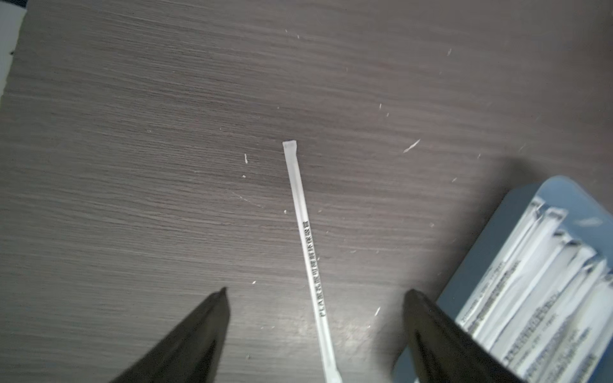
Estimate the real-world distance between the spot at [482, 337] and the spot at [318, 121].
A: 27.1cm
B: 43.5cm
A
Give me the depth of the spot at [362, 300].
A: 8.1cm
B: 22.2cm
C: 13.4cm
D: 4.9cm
B
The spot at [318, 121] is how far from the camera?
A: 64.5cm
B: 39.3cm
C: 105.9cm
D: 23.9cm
D
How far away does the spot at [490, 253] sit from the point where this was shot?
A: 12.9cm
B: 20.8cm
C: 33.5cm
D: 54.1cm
B
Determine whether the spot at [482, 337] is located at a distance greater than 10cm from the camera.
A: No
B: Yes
B
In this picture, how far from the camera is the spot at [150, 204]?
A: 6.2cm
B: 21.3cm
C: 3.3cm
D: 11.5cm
B
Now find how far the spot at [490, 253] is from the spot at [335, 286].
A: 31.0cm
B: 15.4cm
B
